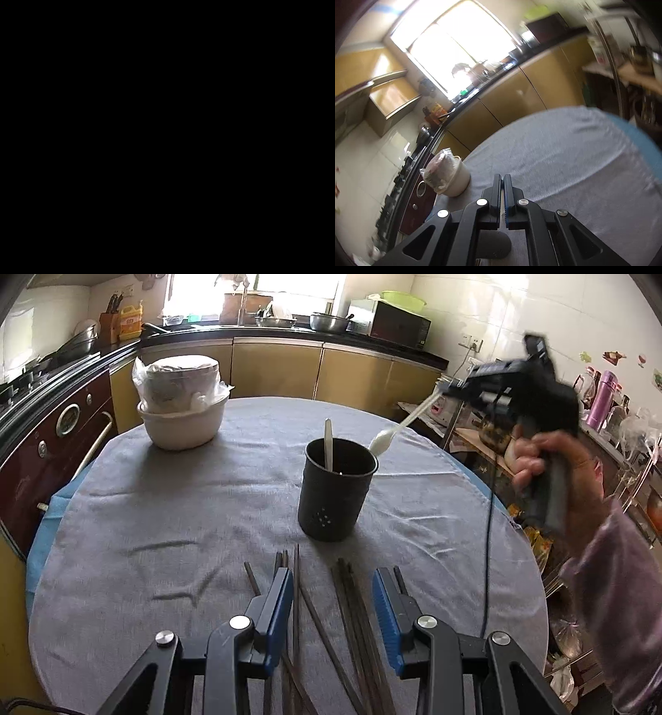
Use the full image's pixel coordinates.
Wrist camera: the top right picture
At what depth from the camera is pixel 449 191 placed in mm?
417

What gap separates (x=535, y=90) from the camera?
94.9 cm

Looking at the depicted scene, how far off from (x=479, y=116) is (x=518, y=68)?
1.720 feet

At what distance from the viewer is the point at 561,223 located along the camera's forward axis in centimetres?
5.6

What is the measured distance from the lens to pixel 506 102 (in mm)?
1003

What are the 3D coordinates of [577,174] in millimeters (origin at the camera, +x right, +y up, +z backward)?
(168, -64, -231)

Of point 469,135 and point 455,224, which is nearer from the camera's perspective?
point 455,224

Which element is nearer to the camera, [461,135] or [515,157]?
[515,157]

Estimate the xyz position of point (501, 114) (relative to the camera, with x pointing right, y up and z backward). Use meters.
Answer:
(0.002, 0.254, -1.060)

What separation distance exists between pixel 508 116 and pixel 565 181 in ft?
2.95

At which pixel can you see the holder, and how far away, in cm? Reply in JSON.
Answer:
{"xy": [492, 245], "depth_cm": 20.0}

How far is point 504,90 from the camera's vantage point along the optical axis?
943mm

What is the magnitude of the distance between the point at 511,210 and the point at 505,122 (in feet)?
3.47

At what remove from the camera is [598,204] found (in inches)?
6.16

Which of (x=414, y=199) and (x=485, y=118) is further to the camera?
(x=485, y=118)

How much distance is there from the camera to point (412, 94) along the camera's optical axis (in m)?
1.22

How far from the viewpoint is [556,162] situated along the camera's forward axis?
0.957 ft

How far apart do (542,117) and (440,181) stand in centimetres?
44.4
